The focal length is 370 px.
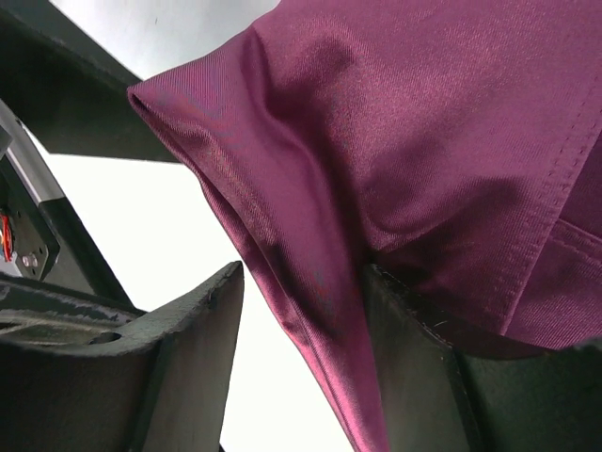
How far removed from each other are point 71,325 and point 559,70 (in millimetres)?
151

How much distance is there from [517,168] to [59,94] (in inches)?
5.93

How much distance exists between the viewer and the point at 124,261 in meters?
0.266

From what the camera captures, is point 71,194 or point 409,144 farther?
point 71,194

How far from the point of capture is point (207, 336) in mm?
95

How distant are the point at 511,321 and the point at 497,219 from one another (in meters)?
0.032

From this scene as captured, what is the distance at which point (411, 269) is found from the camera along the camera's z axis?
5.15 inches

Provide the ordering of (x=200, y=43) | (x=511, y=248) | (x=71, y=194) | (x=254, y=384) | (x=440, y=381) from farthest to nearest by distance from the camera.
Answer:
1. (x=71, y=194)
2. (x=254, y=384)
3. (x=200, y=43)
4. (x=511, y=248)
5. (x=440, y=381)

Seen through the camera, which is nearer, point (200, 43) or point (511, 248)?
point (511, 248)

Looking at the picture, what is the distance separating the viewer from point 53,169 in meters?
0.293

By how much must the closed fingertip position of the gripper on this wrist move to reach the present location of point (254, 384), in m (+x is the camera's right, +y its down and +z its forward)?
(-0.029, 0.077, 0.071)

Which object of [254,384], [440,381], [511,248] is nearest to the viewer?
[440,381]

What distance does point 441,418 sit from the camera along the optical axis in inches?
2.56

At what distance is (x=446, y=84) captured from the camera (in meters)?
0.109

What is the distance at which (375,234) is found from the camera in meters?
0.135

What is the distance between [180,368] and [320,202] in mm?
77

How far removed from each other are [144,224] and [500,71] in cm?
21.5

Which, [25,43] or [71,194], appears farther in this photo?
[71,194]

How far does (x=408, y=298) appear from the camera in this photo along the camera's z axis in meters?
0.103

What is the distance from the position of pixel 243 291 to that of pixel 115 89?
0.278ft

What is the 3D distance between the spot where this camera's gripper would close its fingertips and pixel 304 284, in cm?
2.2

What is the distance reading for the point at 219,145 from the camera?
12.0cm

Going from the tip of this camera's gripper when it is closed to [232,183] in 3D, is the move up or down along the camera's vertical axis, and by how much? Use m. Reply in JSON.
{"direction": "up", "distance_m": 0.032}

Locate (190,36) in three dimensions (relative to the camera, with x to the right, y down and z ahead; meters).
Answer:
(-0.055, -0.092, 0.175)

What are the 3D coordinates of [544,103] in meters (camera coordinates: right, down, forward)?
(0.065, -0.034, 0.099)

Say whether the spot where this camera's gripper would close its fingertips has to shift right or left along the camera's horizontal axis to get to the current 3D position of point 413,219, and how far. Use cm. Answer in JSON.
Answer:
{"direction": "right", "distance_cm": 3.8}

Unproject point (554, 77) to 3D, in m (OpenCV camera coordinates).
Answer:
(0.066, -0.040, 0.097)
